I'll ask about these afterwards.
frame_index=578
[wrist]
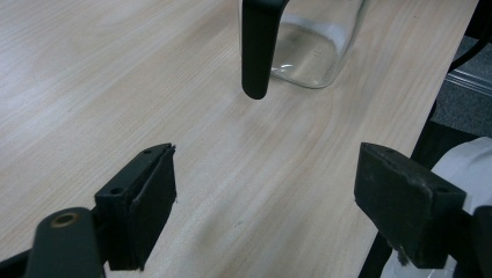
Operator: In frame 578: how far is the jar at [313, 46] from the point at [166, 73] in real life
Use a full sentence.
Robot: As the crow flies, the point at [166, 73] to the jar at [313, 46] is 0.114 metres.
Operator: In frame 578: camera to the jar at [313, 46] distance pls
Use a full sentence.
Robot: The z-distance from the camera to the jar at [313, 46] is 0.196 metres.
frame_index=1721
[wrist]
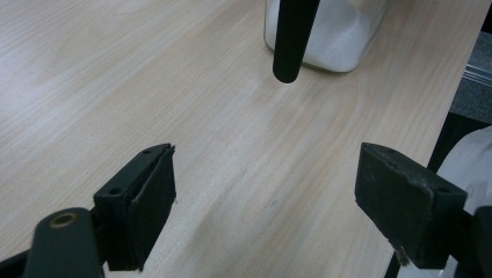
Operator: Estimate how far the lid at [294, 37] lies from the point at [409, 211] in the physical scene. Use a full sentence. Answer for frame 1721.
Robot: Measured in 3D, the distance from the point at [409, 211] to the lid at [294, 37] is 0.092 metres.
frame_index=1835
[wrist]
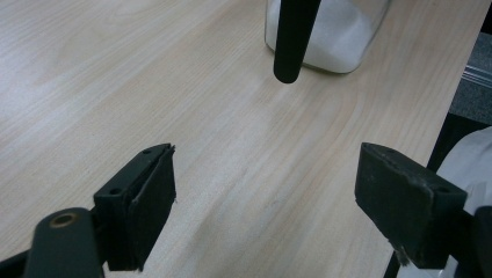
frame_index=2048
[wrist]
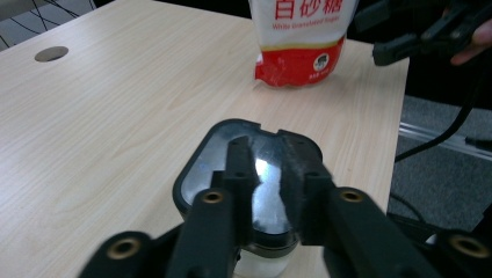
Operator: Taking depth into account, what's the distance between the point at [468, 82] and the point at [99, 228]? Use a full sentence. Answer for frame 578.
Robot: As the crow flies, the point at [468, 82] to the point at [99, 228] is 1.373 metres.
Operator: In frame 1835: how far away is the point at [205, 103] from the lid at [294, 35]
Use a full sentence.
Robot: Measured in 3D, the distance from the lid at [294, 35] to the point at [205, 103] is 0.072 metres.
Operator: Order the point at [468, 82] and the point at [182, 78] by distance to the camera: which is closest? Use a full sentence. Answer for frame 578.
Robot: Of the point at [468, 82] and the point at [182, 78], nearest the camera position is the point at [182, 78].
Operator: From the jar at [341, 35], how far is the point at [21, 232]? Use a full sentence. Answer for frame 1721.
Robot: Going straight from the jar at [341, 35] to the point at [21, 232] covers 0.232 metres.
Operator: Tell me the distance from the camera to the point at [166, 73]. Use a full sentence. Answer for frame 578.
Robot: Measured from the camera, the point at [166, 73] is 0.185 metres away.
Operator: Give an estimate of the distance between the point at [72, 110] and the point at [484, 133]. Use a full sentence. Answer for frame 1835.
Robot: In the real scene, the point at [72, 110] and the point at [484, 133] are separated by 0.356 metres, point to point.
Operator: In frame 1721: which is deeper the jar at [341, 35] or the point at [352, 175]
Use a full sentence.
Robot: Of the jar at [341, 35] and the point at [352, 175], the more remote from the camera is the jar at [341, 35].
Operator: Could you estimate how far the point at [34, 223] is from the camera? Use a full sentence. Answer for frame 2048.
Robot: The distance between the lens and the point at [34, 223] is 0.215 metres.
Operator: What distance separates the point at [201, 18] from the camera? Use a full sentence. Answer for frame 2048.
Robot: From where the picture was taken, the point at [201, 18] is about 0.490 metres away.
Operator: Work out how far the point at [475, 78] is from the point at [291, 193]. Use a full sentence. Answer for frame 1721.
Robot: The straight-line distance between the point at [475, 78] and the point at [291, 193] is 1.305 metres.
